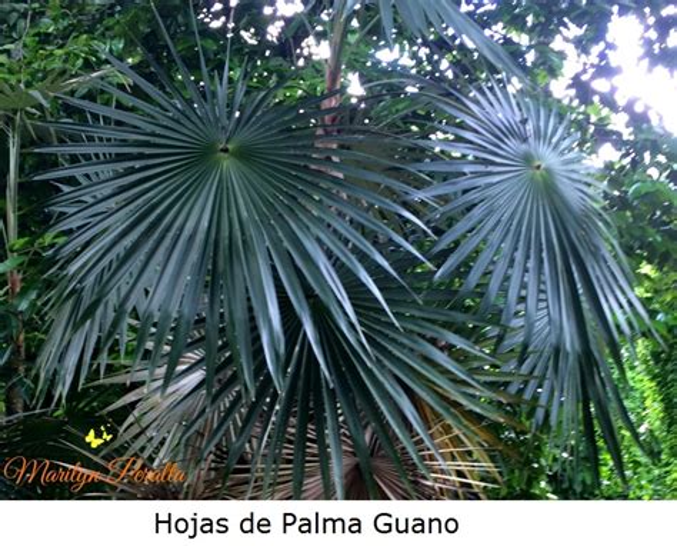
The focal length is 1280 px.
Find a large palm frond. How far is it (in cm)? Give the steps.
Location: (537, 250)
Opposite edges: (474, 90), (620, 465)
Apparent size = sqrt((620 - 474)^2 + (465 - 90)^2) = 402 px
Real size: about 110.0 cm
Distance from the camera = focal length * real size / apparent size = 1280 * 110.0 / 402 = 350.2 cm
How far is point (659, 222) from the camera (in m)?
3.881
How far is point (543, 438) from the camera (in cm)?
368.5
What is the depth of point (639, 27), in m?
3.973
